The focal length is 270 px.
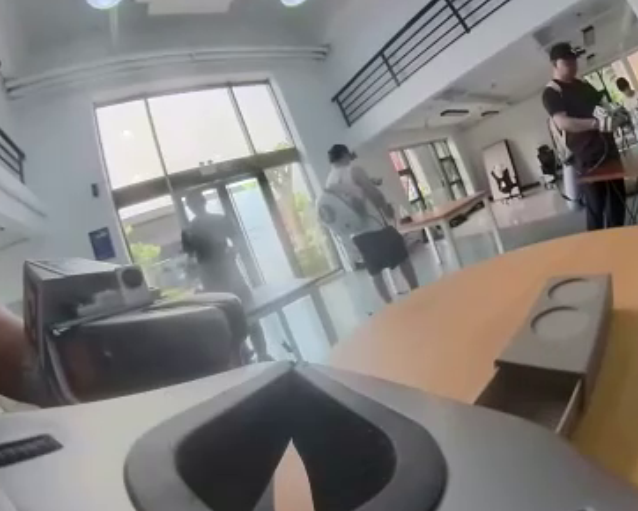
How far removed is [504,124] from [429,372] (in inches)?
393.62

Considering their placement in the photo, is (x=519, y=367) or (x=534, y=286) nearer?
(x=519, y=367)

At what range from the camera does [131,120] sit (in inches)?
161.11

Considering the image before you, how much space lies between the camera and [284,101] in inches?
220.18

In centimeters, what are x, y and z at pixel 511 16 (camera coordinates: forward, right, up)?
(259.8, 304.7, 348.2)

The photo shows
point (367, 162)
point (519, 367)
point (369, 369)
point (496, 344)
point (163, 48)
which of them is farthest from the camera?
point (367, 162)

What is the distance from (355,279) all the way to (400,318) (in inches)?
188.27

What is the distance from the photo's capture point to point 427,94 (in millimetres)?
4370

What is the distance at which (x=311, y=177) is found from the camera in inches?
234.11

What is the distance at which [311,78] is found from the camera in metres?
5.959

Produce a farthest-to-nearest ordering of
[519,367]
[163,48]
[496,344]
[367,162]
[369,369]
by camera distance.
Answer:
1. [367,162]
2. [163,48]
3. [369,369]
4. [496,344]
5. [519,367]

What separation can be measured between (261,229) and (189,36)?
4.546 metres

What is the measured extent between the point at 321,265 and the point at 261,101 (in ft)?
13.863

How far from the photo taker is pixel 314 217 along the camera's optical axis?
614.0cm

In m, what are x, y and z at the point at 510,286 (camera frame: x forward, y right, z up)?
(0.703, 0.563, -0.102)

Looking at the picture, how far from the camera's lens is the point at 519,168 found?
7418mm

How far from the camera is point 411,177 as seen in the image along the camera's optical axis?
7931mm

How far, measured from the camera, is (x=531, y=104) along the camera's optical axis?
629.9 centimetres

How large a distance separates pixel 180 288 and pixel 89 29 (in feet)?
18.270

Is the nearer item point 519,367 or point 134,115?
point 519,367

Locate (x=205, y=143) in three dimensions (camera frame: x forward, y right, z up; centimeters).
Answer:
(490.1, -236.1, 230.8)

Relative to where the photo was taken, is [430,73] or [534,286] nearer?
[534,286]

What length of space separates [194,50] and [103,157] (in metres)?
2.856
